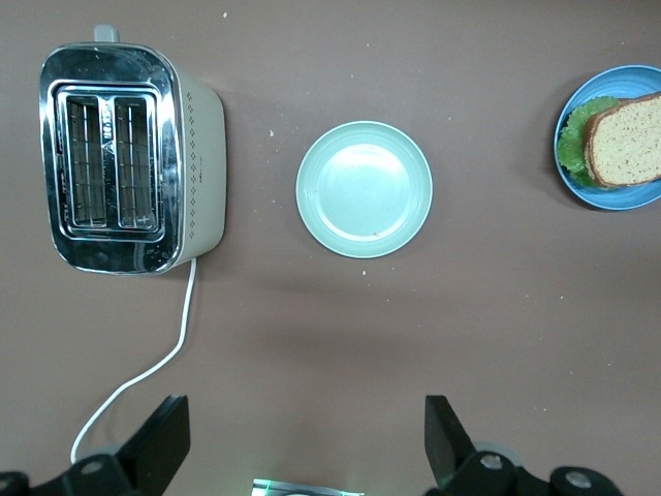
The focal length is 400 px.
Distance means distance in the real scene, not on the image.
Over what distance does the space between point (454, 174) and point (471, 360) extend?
11.76 inches

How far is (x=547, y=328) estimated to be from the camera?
2.080 ft

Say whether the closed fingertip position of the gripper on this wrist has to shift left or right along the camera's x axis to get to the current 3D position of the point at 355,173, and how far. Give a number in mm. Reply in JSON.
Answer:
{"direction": "right", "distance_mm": 43}

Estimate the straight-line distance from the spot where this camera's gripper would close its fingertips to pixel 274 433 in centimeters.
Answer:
57.7

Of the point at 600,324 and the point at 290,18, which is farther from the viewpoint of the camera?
the point at 600,324

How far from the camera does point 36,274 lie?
64.3cm

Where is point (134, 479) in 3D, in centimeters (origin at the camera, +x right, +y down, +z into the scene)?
(-5.5, 6.3, 11.0)

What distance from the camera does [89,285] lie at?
25.32 inches

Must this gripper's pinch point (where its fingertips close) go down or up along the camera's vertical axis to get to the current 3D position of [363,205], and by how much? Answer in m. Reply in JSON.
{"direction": "up", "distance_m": 0.133}

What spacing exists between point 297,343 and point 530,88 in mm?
521

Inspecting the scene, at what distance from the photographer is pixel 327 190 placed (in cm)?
60.0

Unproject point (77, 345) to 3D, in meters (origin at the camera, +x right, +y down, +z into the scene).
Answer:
(-0.426, 0.156, 0.661)

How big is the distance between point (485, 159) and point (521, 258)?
0.534ft

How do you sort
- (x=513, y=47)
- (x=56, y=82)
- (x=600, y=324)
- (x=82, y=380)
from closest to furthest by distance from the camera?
(x=56, y=82)
(x=513, y=47)
(x=600, y=324)
(x=82, y=380)

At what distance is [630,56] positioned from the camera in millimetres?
565

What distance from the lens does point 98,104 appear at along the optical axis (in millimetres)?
419

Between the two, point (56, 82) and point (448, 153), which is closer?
point (56, 82)

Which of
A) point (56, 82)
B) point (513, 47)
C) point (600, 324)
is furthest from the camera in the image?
point (600, 324)

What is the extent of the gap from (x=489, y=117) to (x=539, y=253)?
0.728ft

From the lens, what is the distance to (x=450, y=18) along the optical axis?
56.3 centimetres

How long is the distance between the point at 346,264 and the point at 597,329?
0.414 m

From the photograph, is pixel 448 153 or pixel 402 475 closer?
pixel 448 153

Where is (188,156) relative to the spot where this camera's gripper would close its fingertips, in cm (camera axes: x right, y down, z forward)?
(-15.3, -17.0, 28.4)

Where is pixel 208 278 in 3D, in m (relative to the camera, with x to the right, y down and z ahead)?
(-0.200, 0.042, 0.635)

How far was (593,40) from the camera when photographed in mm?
563

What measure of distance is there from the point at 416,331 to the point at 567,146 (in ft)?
1.140

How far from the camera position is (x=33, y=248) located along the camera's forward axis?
25.02 inches
